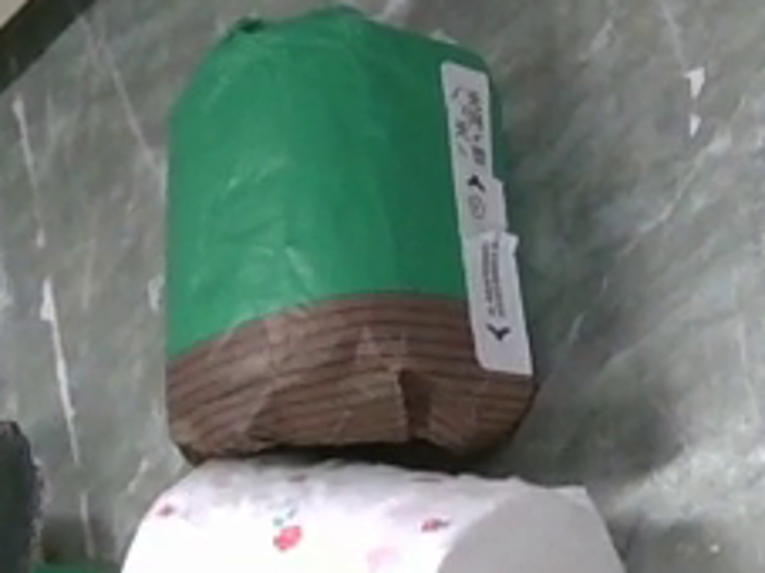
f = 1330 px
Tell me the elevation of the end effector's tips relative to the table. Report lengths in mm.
252
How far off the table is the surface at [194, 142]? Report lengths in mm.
100
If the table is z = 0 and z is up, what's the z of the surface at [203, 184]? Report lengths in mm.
100
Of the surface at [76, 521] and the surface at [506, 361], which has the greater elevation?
surface at [506, 361]
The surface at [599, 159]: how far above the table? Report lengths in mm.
0
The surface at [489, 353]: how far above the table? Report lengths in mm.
58
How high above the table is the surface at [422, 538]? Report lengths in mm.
94
